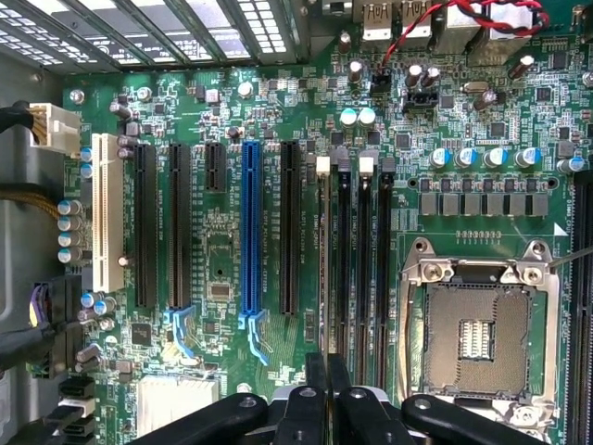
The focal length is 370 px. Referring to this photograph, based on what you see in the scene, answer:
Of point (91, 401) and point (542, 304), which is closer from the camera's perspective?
point (542, 304)

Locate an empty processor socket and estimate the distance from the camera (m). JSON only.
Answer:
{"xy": [476, 325], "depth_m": 0.184}

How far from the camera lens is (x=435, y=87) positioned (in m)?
0.18

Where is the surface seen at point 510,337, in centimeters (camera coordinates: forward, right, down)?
(18.2, 10.9, 5.6)

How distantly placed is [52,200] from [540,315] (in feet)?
0.89

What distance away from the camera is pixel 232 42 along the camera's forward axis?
0.17 metres

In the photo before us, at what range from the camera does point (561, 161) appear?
0.18m

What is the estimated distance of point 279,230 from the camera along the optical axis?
197mm

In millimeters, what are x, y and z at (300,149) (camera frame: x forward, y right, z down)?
(195, 3, -41)

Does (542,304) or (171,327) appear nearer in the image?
(542,304)

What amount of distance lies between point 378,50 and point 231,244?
12.7cm

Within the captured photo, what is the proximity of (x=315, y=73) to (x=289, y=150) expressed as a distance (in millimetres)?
44

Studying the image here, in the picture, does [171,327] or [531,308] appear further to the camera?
[171,327]

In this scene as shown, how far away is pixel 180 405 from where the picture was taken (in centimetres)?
19.9

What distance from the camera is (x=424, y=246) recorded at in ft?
0.62

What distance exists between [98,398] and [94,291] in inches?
2.76

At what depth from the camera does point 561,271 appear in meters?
0.18

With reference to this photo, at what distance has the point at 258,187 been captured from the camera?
0.19 m
